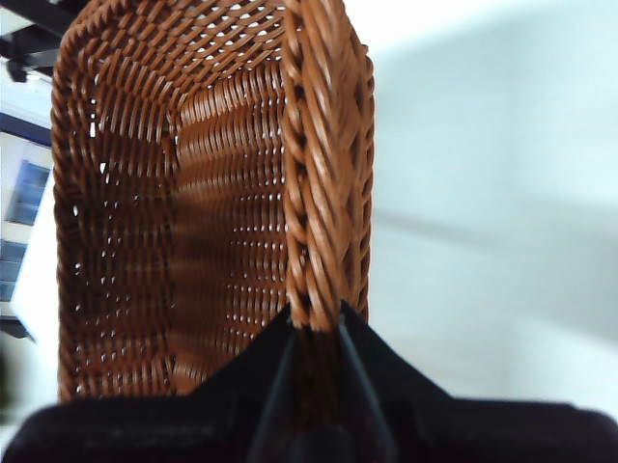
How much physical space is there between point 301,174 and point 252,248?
0.366 ft

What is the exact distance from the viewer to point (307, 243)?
111mm

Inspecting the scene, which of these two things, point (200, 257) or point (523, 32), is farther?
point (523, 32)

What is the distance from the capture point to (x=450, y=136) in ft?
1.006

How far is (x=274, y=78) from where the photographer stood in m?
0.214

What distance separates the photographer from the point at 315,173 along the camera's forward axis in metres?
0.110

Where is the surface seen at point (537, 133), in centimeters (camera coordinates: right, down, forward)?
(13.5, -5.9, 26.8)

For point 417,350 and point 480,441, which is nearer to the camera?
point 480,441

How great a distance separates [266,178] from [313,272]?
11.5cm

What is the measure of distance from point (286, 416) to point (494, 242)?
20.8cm

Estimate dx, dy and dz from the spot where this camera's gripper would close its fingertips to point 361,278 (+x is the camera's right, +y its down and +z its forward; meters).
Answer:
(0.014, -0.013, 0.025)

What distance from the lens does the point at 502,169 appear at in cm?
27.8

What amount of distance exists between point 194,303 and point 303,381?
0.152 metres

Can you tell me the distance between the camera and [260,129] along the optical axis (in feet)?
0.723

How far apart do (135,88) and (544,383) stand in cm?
28.0

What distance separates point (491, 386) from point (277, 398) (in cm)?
20.8

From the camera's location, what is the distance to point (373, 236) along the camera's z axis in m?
0.333

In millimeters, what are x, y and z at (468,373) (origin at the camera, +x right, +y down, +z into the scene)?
(93, 88, 267)

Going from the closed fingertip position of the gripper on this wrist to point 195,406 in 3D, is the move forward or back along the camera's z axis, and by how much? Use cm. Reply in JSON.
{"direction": "back", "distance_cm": 6.6}

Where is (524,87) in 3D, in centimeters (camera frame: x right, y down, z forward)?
(13.3, -9.1, 27.9)

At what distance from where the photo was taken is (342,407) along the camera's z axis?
0.111m

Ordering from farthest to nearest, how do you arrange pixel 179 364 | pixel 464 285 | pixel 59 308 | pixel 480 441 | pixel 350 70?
pixel 464 285
pixel 179 364
pixel 59 308
pixel 350 70
pixel 480 441

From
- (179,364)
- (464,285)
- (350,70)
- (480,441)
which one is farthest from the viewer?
(464,285)

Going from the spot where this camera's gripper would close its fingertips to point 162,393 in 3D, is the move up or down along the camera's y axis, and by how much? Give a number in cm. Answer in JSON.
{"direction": "down", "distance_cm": 6.5}

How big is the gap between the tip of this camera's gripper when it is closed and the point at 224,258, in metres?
0.120

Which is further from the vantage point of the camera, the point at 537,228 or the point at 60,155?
the point at 537,228

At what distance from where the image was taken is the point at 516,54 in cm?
28.7
